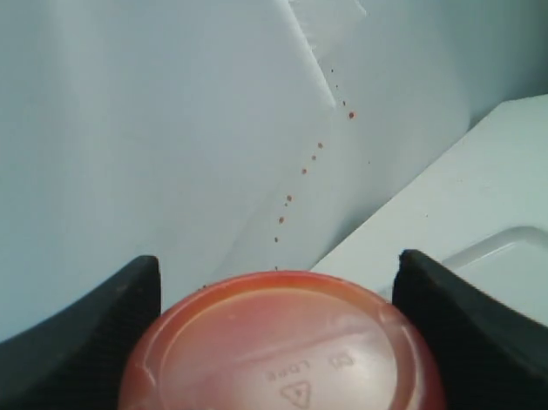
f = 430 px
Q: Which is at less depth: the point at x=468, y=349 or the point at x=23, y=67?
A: point at x=468, y=349
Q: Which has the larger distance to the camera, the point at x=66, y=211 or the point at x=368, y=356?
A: point at x=66, y=211
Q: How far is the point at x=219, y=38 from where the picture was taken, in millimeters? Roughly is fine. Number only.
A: 430
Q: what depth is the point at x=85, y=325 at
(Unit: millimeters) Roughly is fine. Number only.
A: 82
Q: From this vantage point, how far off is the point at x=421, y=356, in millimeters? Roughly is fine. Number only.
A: 91
